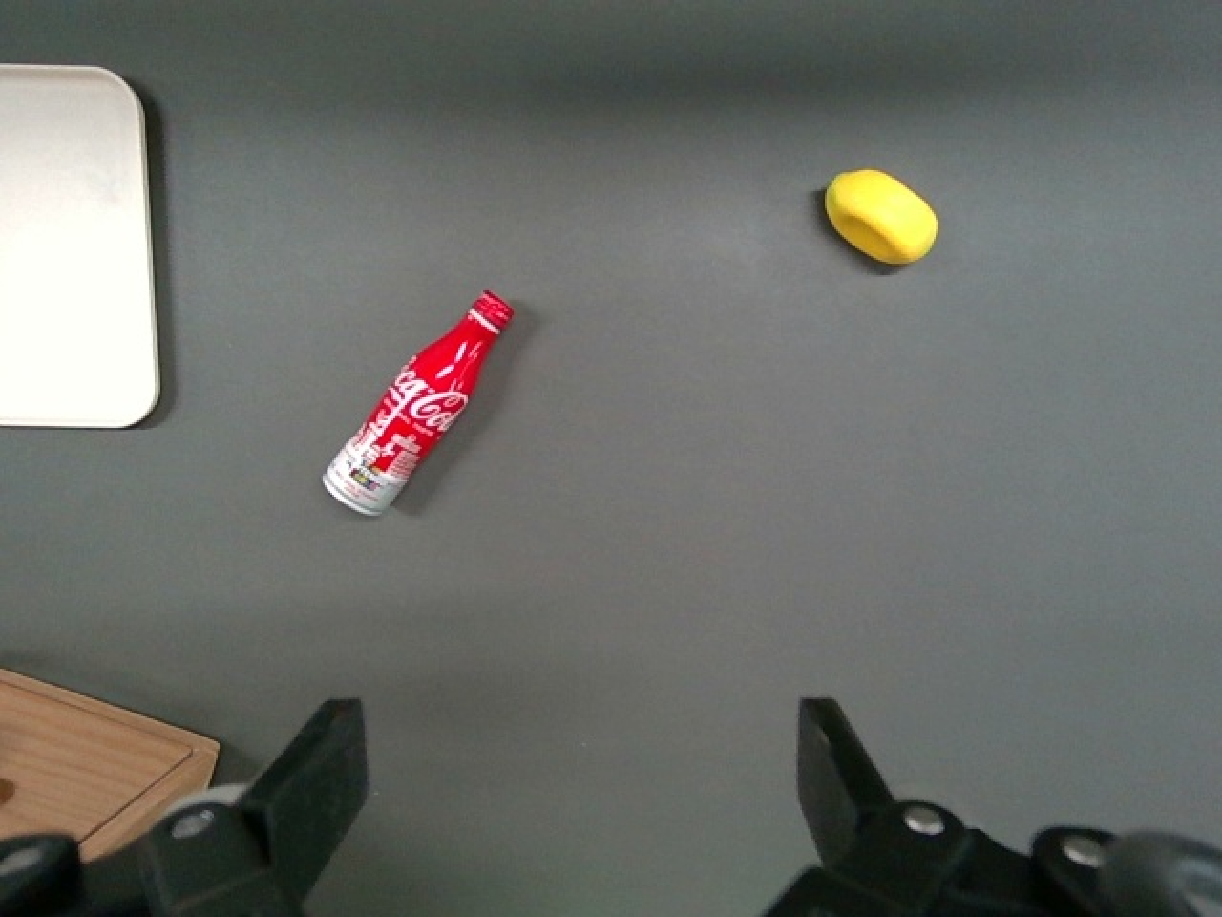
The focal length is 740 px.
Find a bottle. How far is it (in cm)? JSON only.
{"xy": [430, 390], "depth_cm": 54.8}
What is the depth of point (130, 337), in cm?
59.7
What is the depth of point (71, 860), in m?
0.09
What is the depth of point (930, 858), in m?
0.09
